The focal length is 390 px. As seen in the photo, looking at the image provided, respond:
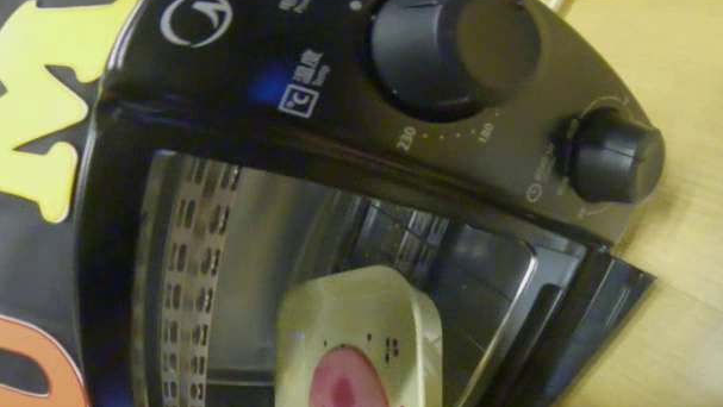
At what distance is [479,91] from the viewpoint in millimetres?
72

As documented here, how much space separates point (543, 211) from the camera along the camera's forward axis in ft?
0.38

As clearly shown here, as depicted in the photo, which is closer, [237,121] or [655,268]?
[237,121]

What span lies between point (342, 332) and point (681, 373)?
170mm

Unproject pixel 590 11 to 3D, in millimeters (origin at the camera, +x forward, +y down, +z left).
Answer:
(205, -169, -150)

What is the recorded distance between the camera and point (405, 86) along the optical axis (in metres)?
0.08

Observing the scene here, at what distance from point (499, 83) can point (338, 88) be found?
3.3 cm

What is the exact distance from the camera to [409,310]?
0.15 m

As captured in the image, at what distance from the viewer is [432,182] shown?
9.7 centimetres

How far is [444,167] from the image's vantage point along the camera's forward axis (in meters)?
0.10

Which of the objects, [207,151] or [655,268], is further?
[655,268]

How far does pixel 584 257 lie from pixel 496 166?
0.08 m

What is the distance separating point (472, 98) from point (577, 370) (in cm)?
14.1

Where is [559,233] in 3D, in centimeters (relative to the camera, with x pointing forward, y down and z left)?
(12.6, 1.1, -7.2)

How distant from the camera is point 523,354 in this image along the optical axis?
146mm

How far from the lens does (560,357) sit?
0.14 meters

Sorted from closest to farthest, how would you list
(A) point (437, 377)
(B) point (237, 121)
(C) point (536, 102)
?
(B) point (237, 121) < (C) point (536, 102) < (A) point (437, 377)

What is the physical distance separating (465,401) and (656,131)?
15.8 cm

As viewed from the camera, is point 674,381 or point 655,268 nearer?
point 674,381

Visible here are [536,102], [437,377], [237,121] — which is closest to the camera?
[237,121]

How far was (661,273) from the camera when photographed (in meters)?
0.13

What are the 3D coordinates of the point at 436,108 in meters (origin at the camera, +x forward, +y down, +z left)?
(0.082, -0.024, -0.016)
